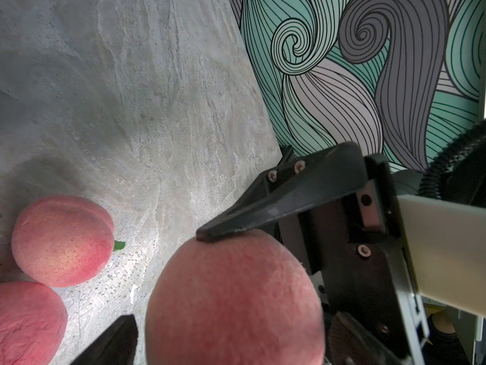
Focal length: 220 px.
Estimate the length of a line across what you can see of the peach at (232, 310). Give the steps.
Actual size ≈ 6.7 cm
Edge pixels: (147, 310), (321, 310)
Size in pixels = 321 − 147 = 174 px
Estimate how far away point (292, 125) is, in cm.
64.2
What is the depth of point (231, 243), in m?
0.087
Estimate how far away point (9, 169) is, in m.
0.205
